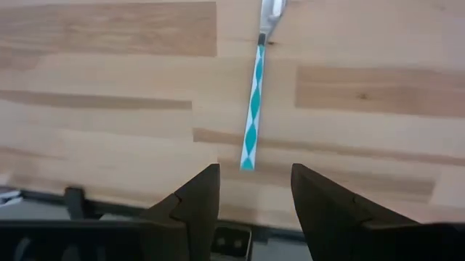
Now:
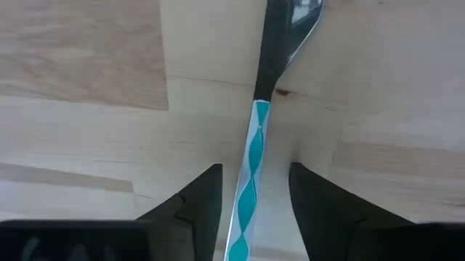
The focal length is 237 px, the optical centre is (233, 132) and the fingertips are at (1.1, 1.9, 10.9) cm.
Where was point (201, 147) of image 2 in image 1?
[232, 77]
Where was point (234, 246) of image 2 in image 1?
[249, 130]
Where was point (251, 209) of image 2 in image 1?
[257, 106]
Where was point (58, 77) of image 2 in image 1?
[160, 43]
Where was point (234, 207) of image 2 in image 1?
[249, 107]
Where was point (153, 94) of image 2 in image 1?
[209, 48]
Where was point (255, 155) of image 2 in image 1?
[259, 71]
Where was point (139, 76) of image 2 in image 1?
[202, 40]
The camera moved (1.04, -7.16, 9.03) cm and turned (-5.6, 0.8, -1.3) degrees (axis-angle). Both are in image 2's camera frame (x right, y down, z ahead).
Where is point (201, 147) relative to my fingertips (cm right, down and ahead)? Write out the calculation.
Match in image 1: (232, 77)
Lens distortion: small
With the camera's turn undone = (232, 77) rotated by (5.6, -0.8, 1.3) degrees = (230, 52)
Shift in y = 52 - 147 = -95 px
Pixels from centre = 52 - 132 = -80 px
Depth = (focal length * move down - pixels from centre * move ahead) / shift = (237 * (-7.16) - (-80) * 9.03) / (-95) = (-1696.92 - (-722.4)) / (-95) = -974.52 / (-95) = 10.3 cm
Right of the camera = (x - centre x) * depth / focal length = (201 - 233) * 10.3 / 237 = -1.4 cm
Down from the camera = (y - centre y) * depth / focal length = (147 - 132) * 10.3 / 237 = 0.7 cm
From the fingertips = (right, down, depth) - fingertips = (-1.4, 0.7, 10.3) - (1.1, 1.9, 10.9) = (-2.5, -1.2, -0.6) cm
If I closed now, would that point be between the fingertips? maybe
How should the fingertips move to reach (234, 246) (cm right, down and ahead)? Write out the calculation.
Match in image 1: (249, 130)
Lens distortion: small
With the camera's turn undone = (249, 130) rotated by (5.6, -0.8, 1.3) degrees = (246, 107)
Shift in y = 107 - 246 = -139 px
Pixels from centre = 107 - 132 = -25 px
Depth = (focal length * move down - pixels from centre * move ahead) / shift = (237 * (-7.16) - (-25) * 9.03) / (-139) = (-1696.92 - (-225.75)) / (-139) = -1471.17 / (-139) = 10.6 cm
Right of the camera = (x - centre x) * depth / focal length = (234 - 233) * 10.6 / 237 = 0.0 cm
Down from the camera = (y - centre y) * depth / focal length = (246 - 132) * 10.6 / 237 = 5.1 cm
From the fingertips = (right, down, depth) - fingertips = (0.0, 5.1, 10.6) - (1.1, 1.9, 10.9) = (-1.1, 3.2, -0.3) cm
If I closed now, would that point be between the fingertips? no
